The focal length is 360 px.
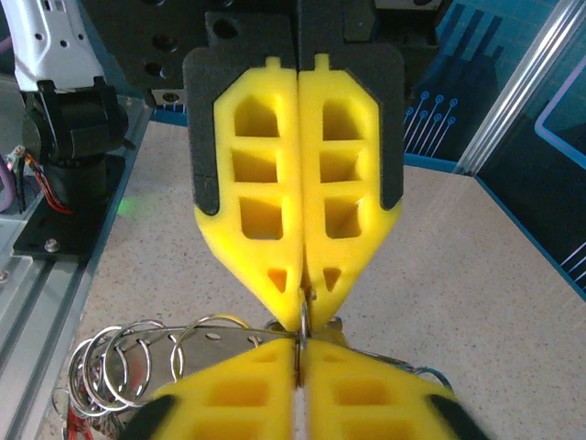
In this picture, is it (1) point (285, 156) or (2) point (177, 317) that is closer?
(1) point (285, 156)

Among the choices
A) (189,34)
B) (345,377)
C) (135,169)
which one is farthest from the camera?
(135,169)

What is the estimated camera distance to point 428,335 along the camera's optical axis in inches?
16.70

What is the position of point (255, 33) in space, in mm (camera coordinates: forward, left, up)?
(86, 10, 46)

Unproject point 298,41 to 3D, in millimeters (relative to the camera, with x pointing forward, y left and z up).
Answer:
(87, -1, 44)

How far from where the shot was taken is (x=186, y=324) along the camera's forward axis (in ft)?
1.159

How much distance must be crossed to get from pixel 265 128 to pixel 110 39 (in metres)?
0.049

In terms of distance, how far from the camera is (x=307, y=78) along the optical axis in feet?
0.280

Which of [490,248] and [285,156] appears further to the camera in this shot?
[490,248]

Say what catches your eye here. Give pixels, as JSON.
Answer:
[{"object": "keyring", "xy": [221, 323]}]

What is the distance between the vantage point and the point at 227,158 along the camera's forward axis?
0.274 ft

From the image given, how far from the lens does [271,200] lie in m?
0.086

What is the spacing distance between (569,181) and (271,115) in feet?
2.525

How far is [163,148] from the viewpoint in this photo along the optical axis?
0.576 m

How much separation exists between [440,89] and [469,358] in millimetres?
570

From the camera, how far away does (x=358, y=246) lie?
0.090m

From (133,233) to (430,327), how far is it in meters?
0.376

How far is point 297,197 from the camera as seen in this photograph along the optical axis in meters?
0.086
